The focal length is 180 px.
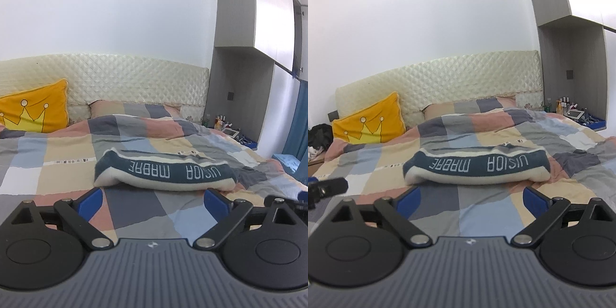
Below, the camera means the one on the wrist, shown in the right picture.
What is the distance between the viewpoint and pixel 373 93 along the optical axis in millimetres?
1254

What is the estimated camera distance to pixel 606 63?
3.063ft

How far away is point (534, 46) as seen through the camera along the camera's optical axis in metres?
1.32

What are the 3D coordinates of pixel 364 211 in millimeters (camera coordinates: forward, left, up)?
(79, 52, -31)

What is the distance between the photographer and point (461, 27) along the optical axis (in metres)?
1.22

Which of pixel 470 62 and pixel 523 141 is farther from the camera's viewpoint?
pixel 470 62

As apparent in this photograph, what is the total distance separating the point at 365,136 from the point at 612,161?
1486 millimetres

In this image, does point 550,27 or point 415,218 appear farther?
point 550,27

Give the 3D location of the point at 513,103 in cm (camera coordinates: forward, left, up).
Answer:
(135.6, -42.3, 41.7)

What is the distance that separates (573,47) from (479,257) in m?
1.92

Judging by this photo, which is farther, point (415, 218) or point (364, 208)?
point (415, 218)

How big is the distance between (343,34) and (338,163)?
1.24 metres

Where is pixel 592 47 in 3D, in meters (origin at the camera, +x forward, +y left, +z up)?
(1.000, -1.140, 0.927)

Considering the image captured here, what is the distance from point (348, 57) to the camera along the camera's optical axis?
1.19 meters

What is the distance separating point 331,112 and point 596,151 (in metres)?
2.07

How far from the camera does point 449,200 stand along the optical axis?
524 mm

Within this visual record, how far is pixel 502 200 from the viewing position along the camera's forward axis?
496mm

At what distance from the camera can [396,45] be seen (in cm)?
122.2

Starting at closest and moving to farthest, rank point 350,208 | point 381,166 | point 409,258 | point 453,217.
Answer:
point 409,258, point 350,208, point 453,217, point 381,166

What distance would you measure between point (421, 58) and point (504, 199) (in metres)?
1.31

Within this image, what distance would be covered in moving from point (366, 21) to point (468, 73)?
114.3 cm

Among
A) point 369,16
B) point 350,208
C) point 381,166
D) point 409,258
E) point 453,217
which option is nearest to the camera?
point 409,258

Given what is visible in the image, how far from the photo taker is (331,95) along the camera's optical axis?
1294mm
